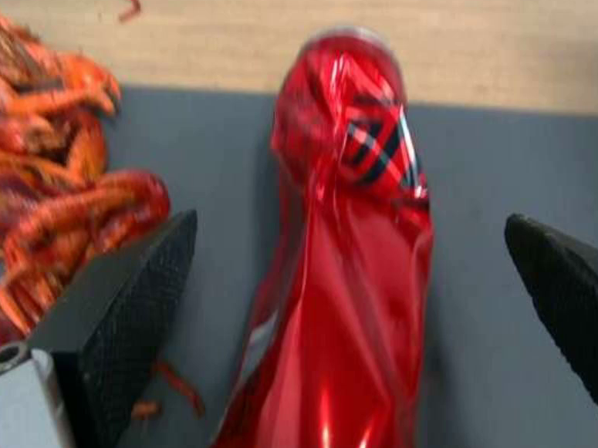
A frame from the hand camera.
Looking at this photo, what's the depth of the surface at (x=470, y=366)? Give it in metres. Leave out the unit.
0.14
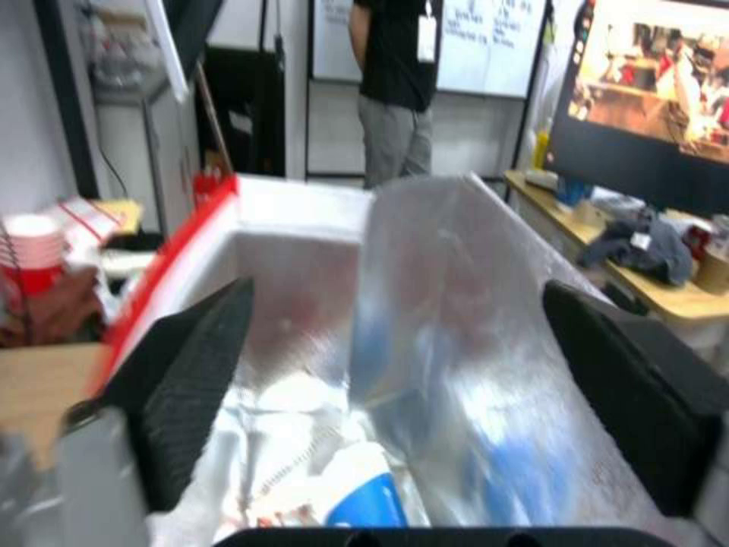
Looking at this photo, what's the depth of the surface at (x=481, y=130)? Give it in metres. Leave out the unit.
2.85
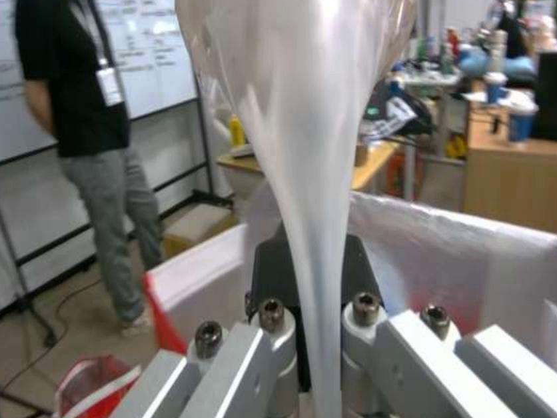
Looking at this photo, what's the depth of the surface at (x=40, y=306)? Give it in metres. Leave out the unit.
1.98
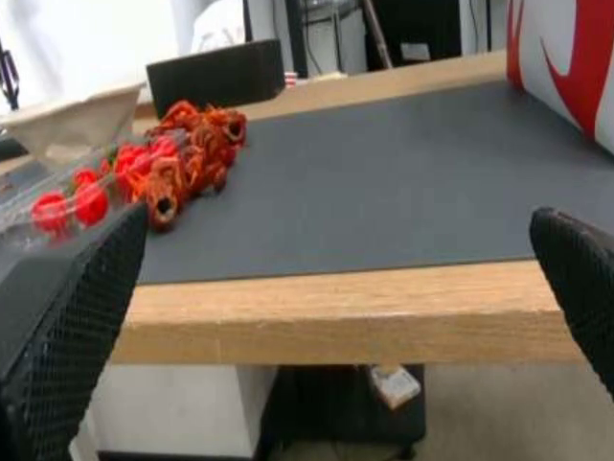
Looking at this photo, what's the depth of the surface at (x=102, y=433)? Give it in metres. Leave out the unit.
1.34
